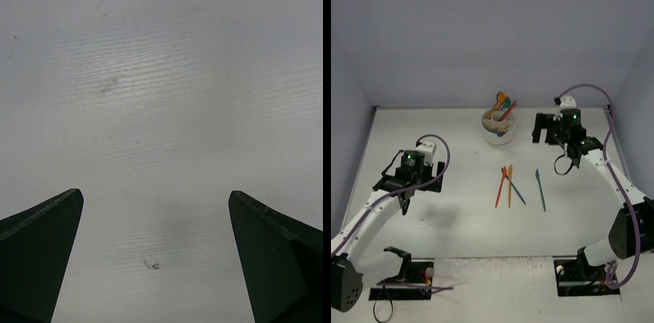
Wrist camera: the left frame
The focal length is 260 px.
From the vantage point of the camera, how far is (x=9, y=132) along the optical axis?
270 mm

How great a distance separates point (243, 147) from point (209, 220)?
0.080 meters

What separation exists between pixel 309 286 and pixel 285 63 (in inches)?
8.92

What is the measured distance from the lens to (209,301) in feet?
0.900

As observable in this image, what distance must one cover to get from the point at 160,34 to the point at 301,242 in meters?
0.228

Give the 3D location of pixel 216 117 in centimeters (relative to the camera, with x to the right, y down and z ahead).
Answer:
(5.3, -4.2, 25.2)

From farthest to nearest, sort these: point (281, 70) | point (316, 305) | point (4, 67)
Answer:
point (4, 67)
point (281, 70)
point (316, 305)

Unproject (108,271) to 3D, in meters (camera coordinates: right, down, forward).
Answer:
(-0.057, 0.118, 0.280)

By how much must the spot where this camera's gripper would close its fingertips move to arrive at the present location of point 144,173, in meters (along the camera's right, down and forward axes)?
(-0.014, -0.007, 0.115)

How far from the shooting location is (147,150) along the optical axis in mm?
261

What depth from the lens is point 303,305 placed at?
71mm

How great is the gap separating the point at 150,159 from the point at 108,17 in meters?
0.141

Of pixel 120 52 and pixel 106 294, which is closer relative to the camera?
pixel 120 52

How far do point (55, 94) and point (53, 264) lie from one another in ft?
0.637

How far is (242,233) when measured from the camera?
12.7 cm

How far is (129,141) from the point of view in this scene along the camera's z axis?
0.261 metres

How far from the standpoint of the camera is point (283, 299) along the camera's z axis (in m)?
0.082

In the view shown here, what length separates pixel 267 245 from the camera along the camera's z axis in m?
0.095

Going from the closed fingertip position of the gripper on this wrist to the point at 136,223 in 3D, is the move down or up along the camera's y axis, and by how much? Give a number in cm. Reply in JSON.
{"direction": "down", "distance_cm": 4.5}

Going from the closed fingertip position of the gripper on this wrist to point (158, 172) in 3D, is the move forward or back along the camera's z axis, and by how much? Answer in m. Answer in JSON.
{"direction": "forward", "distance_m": 0.113}

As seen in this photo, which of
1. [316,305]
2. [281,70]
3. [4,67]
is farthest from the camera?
[4,67]

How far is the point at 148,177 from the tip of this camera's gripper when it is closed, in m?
0.115

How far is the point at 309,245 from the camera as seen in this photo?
7.0 centimetres

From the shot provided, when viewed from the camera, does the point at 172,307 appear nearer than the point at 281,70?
No

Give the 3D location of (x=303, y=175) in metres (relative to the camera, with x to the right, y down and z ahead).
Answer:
(0.138, 0.014, 0.251)

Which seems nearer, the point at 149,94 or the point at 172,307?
the point at 149,94

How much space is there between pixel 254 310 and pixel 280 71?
210 mm
